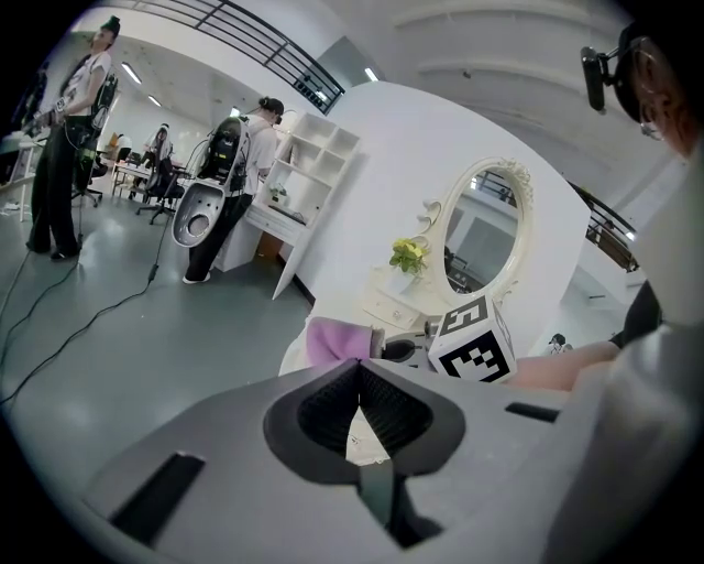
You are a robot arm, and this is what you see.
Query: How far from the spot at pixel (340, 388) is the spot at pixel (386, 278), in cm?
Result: approximately 42.9 centimeters
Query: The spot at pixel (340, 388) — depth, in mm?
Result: approximately 82 millimeters
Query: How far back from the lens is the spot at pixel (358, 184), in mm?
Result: approximately 1703 millimeters
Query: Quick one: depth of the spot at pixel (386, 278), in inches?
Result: approximately 19.4 inches
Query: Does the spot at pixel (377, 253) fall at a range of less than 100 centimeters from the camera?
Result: no
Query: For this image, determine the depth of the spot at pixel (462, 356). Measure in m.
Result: approximately 0.123 meters
